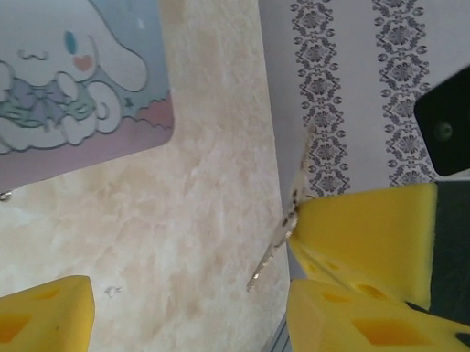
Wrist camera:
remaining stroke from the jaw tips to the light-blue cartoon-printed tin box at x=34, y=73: 5 cm
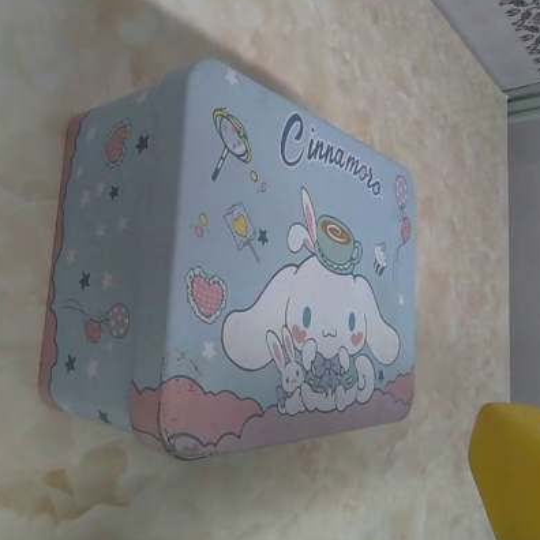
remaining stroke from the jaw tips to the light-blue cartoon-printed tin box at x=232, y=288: 8 cm
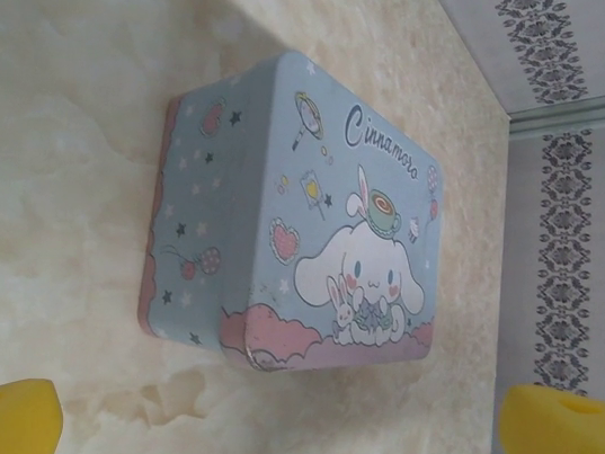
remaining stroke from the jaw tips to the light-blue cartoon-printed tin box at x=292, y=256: 9 cm
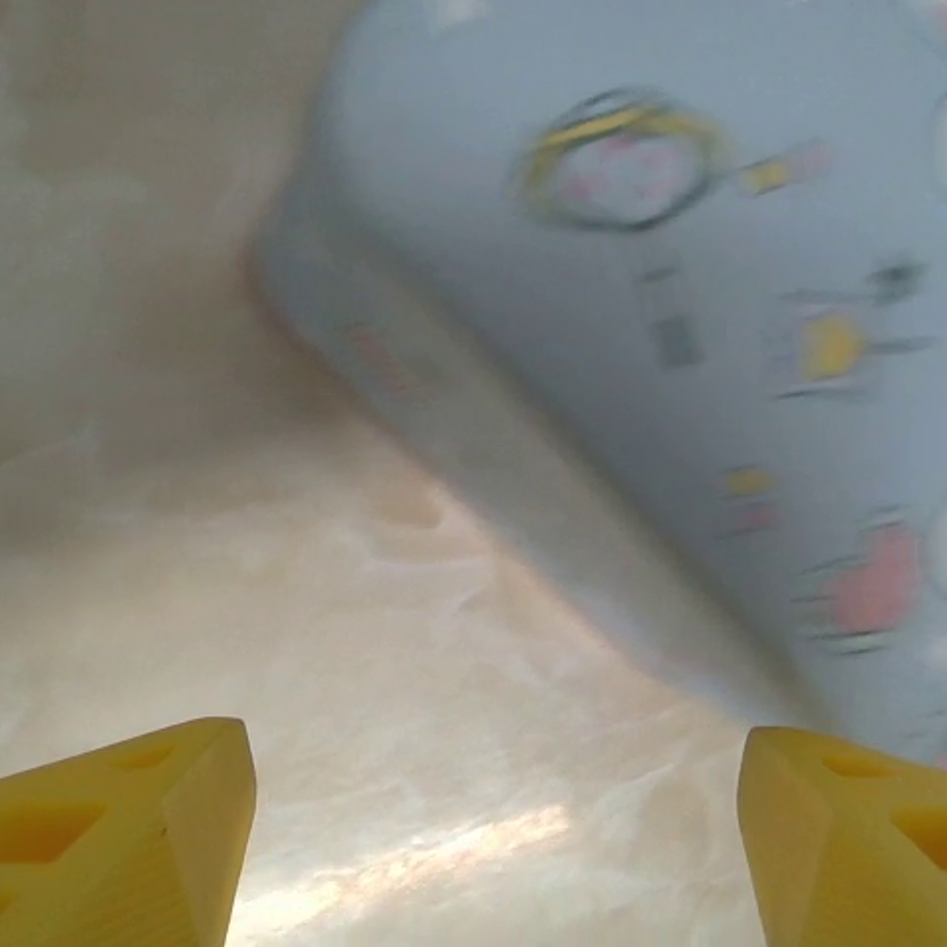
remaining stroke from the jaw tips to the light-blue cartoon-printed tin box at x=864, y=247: 2 cm
